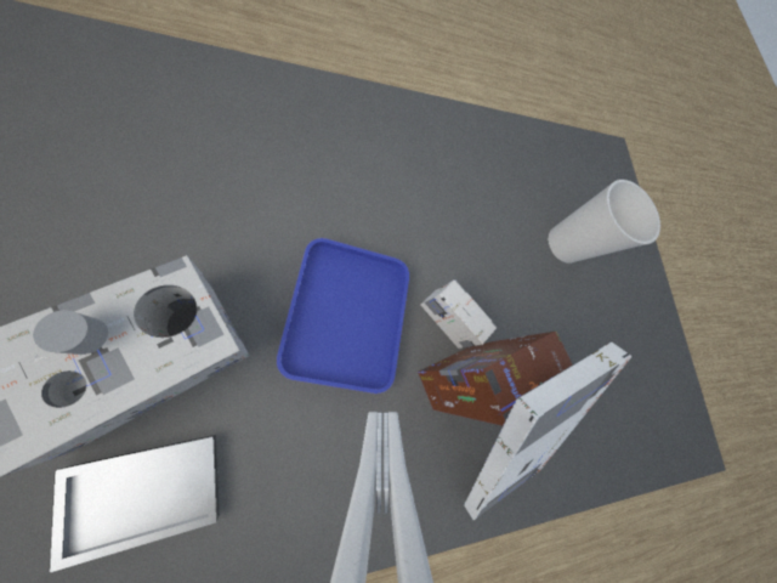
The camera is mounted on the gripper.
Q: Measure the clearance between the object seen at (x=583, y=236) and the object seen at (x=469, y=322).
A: 18.9 cm
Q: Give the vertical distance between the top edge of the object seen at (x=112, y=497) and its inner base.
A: 0.8 cm
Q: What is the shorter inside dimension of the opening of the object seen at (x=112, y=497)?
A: 5.5 cm
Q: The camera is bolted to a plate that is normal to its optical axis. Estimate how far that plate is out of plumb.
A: 67 degrees
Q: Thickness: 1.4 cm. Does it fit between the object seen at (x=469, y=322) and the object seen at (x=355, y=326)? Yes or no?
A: Yes
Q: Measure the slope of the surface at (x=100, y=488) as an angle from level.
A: 0 degrees
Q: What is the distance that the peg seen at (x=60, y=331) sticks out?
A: 2.5 cm
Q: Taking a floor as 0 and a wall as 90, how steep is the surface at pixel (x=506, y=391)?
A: 0 degrees
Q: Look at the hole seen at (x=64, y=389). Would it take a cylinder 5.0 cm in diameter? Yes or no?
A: No
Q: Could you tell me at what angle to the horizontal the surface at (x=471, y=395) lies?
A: 90 degrees
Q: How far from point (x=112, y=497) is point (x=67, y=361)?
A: 12.1 cm
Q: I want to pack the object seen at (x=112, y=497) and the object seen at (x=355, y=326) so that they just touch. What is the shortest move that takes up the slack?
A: 7.4 cm
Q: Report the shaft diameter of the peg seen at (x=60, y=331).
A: 2.6 cm
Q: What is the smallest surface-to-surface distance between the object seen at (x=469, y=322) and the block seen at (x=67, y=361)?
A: 19.5 cm
